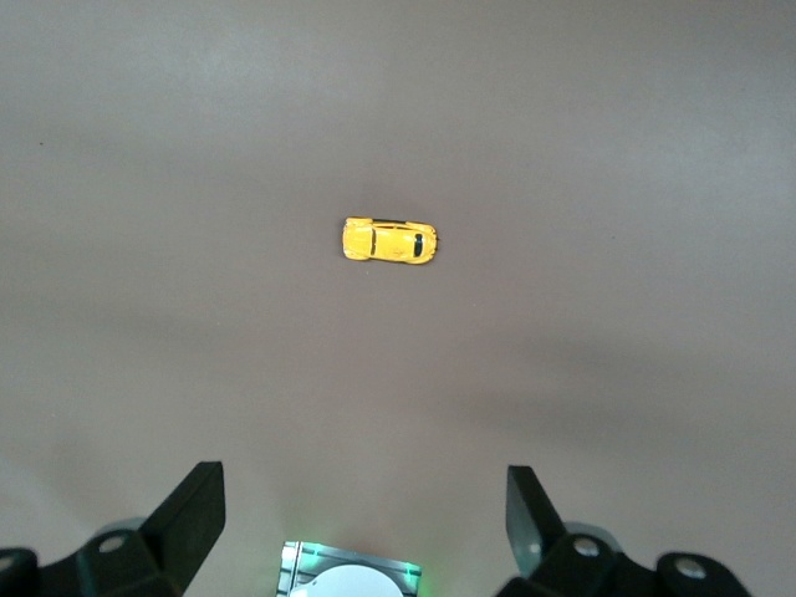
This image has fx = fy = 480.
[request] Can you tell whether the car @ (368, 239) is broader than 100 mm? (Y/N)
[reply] N
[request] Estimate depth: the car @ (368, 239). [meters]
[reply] 0.538 m
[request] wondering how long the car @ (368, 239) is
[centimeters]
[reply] 10.7 cm
